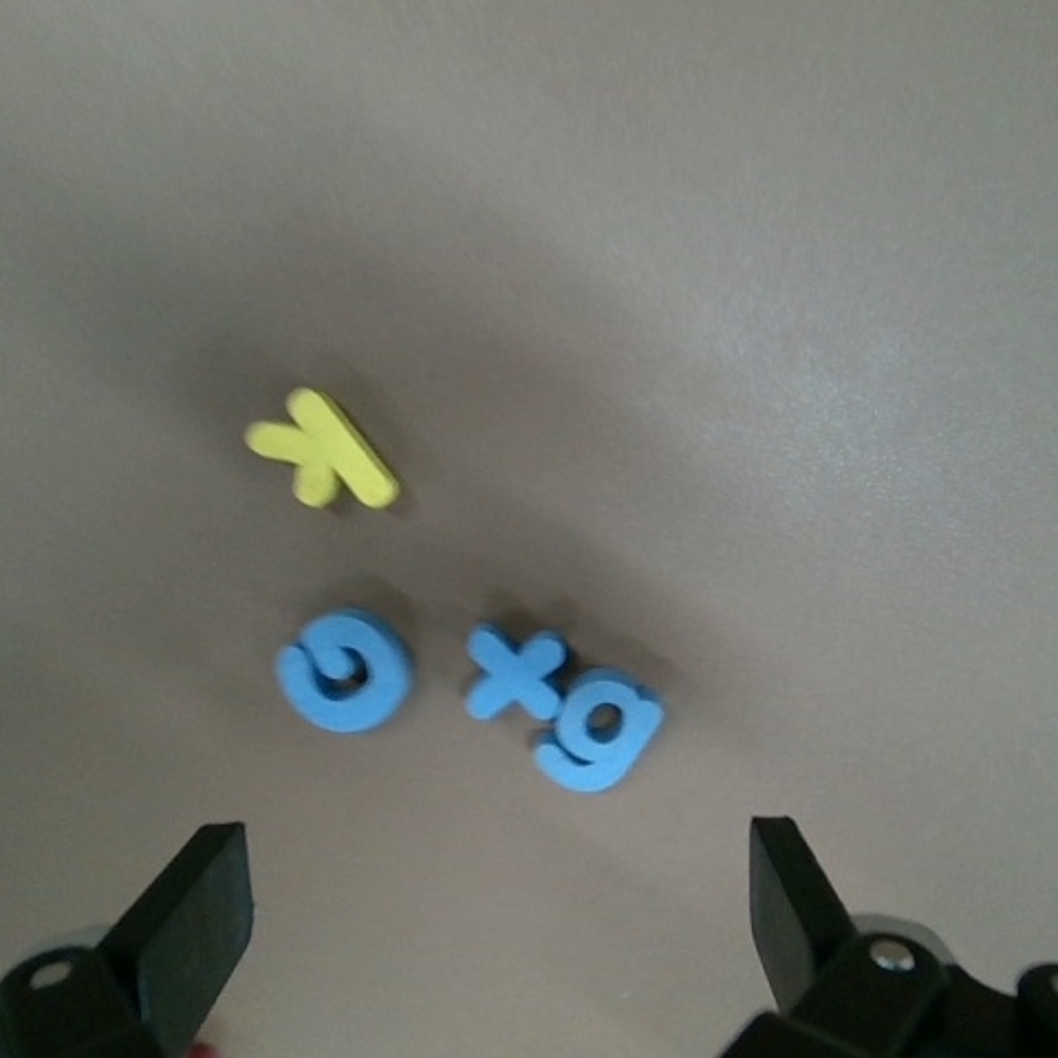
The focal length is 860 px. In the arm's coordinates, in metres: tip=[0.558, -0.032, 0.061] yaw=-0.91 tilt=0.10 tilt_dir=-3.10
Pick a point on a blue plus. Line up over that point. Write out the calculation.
Blue plus: at (519, 673)
Where the gripper would land: (526, 711)
Error right in the picture ~ -0.002 m
Error up in the picture ~ 0.013 m
Picture right, in the arm's axes = (cos(yaw), sin(yaw)) = (cos(-0.91), sin(-0.91)) = (0.614, -0.790)
Picture up, in the arm's axes = (-sin(yaw), cos(yaw)) = (0.790, 0.614)
Move = error right * picture right + error up * picture up = -0.002 * (0.614, -0.790) + 0.013 * (0.790, 0.614) = (0.009, 0.010) m
Target = tip + move = (0.558, -0.032) + (0.009, 0.010) = (0.567, -0.022) m
Distance to move = sqrt(0.009**2 + 0.010**2) = 0.013 m
Lined up already (within 0.02 m)? 0.013 < 0.02, so yes
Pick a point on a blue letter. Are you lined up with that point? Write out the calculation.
Blue letter: at (342, 673)
Where the gripper would land: (526, 711)
Error right in the picture ~ -0.047 m
Error up in the picture ~ 0.013 m
Picture right, in the arm's axes = (cos(yaw), sin(yaw)) = (cos(-0.91), sin(-0.91)) = (0.614, -0.790)
Picture up, in the arm's axes = (-sin(yaw), cos(yaw)) = (0.790, 0.614)
Move = error right * picture right + error up * picture up = -0.047 * (0.614, -0.790) + 0.013 * (0.790, 0.614) = (-0.019, 0.045) m
Target = tip + move = (0.558, -0.032) + (-0.019, 0.045) = (0.539, 0.013) m
Distance to move = sqrt((-0.019)**2 + 0.045**2) = 0.049 m
Lined up (within 0.02 m)? 0.049 >= 0.02, so no
